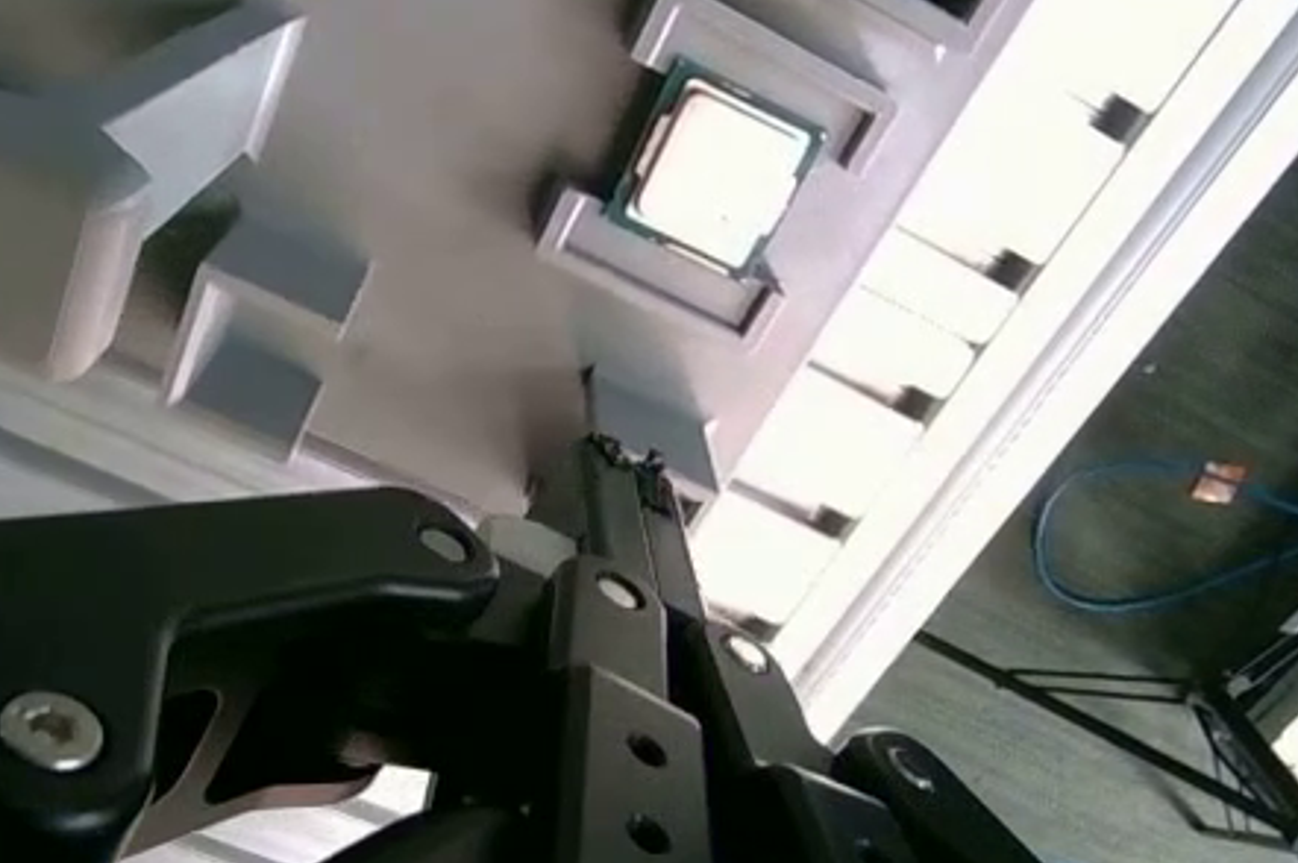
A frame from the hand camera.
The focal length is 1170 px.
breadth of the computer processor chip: 3.4 cm
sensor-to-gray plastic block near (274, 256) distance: 26.5 cm
